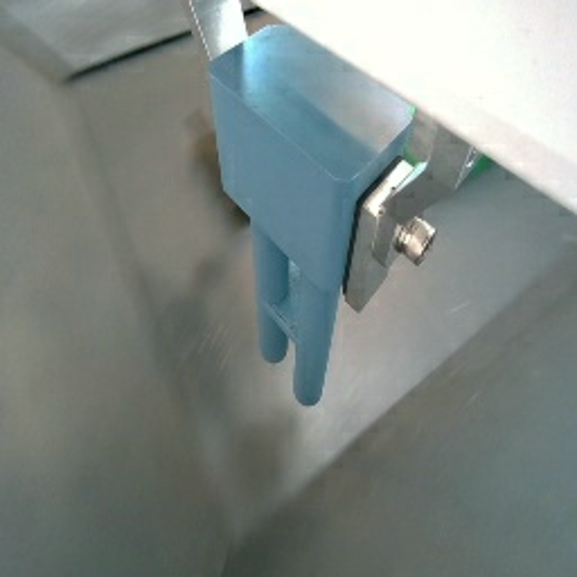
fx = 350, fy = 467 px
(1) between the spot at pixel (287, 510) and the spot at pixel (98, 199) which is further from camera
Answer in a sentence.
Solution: I'd go with the spot at pixel (98, 199).
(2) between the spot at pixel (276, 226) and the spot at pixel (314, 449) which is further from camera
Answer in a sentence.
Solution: I'd go with the spot at pixel (314, 449).
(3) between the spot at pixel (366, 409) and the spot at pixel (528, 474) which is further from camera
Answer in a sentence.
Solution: I'd go with the spot at pixel (366, 409).
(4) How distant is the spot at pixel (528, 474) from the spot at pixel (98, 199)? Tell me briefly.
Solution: Close to 44.1 cm.
